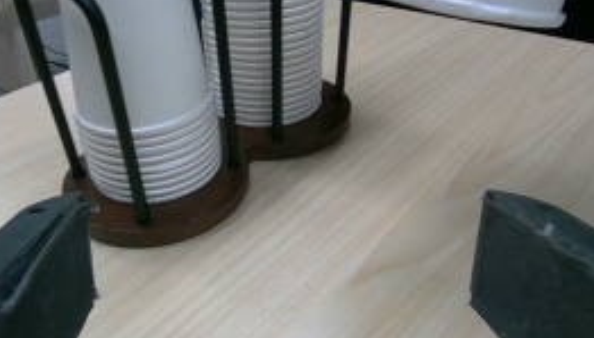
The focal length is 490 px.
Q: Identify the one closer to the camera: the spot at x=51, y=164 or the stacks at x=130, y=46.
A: the stacks at x=130, y=46
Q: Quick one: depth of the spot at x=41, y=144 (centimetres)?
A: approximately 32.2 centimetres
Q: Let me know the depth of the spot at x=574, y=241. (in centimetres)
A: approximately 7.7 centimetres
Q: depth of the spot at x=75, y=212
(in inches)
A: approximately 3.2 inches
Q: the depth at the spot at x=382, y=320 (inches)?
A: approximately 8.1 inches
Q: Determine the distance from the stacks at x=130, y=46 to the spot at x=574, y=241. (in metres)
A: approximately 0.184 metres
